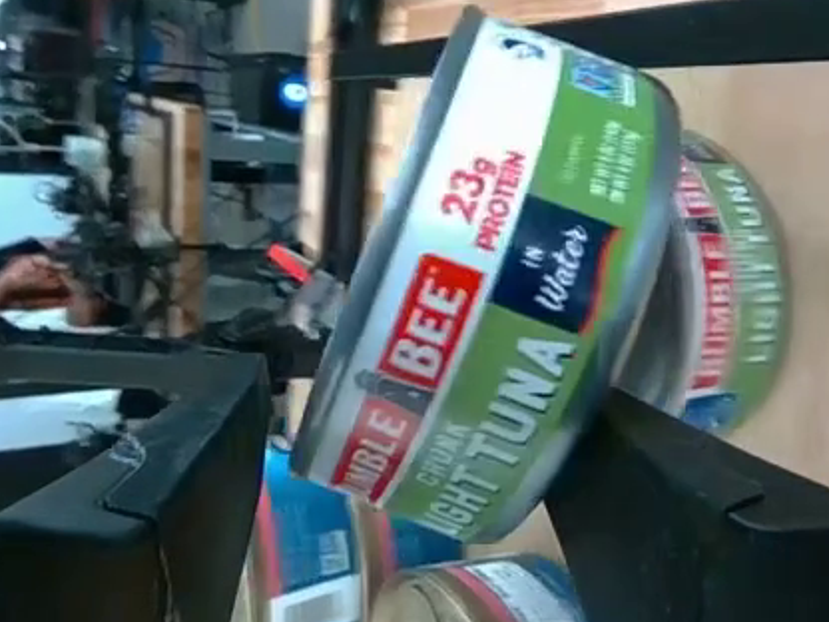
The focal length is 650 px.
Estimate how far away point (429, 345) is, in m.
0.08
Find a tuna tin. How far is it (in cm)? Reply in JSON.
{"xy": [503, 599], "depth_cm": 17.9}
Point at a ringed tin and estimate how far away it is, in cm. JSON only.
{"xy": [477, 349], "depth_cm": 7.6}
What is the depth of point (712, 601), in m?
0.06
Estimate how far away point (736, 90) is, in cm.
14.2
